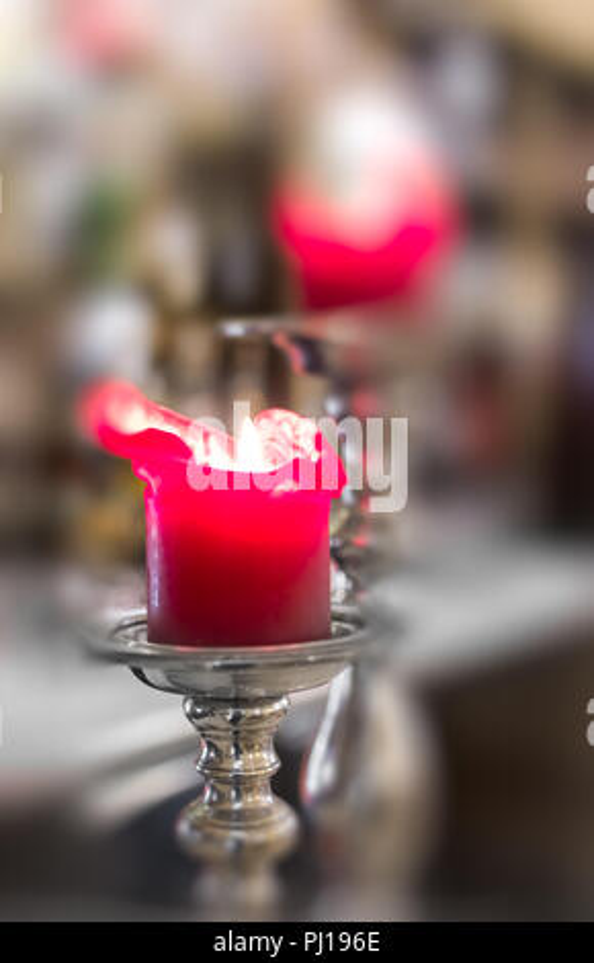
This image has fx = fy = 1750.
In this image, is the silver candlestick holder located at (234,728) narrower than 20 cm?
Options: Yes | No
Yes
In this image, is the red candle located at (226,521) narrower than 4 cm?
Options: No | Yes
No
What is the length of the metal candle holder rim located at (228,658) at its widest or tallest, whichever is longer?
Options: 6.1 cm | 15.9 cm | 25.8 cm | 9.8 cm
9.8 cm
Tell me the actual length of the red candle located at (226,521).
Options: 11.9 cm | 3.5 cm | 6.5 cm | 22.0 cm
11.9 cm
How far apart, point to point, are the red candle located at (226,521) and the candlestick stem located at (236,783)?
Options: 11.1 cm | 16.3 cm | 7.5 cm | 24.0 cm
11.1 cm
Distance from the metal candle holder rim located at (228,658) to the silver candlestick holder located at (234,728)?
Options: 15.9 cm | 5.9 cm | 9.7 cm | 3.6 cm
5.9 cm
